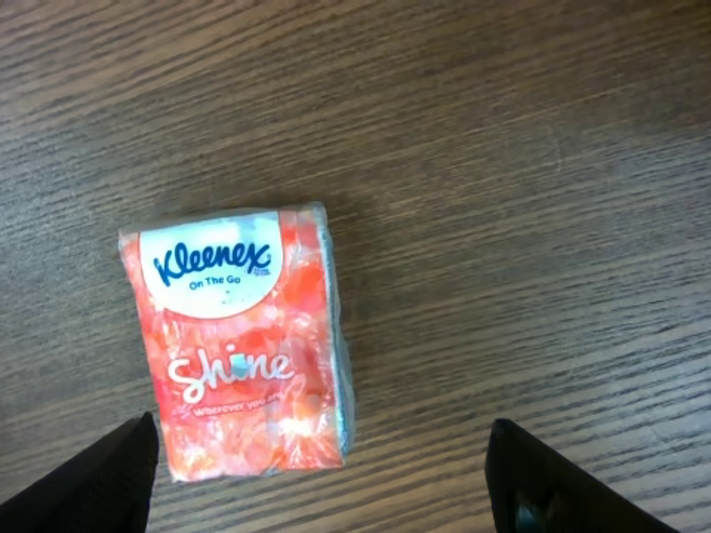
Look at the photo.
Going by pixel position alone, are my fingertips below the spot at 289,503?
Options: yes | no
no
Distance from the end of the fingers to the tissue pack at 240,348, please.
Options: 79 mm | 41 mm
41 mm
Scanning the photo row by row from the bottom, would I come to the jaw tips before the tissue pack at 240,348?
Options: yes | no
yes
